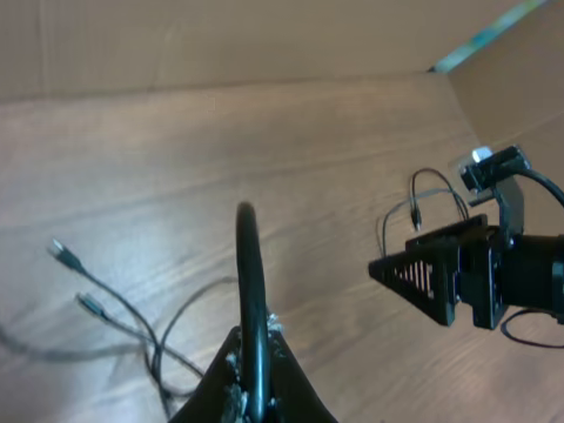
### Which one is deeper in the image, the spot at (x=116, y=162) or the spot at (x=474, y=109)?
The spot at (x=474, y=109).

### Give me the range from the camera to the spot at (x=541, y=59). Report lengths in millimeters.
805 mm.

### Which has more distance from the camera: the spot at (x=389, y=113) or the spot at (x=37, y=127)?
The spot at (x=389, y=113).

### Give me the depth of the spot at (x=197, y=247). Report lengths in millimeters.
521 mm.

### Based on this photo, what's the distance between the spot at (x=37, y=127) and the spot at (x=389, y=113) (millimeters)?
649 mm.

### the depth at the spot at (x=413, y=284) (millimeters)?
325 mm.

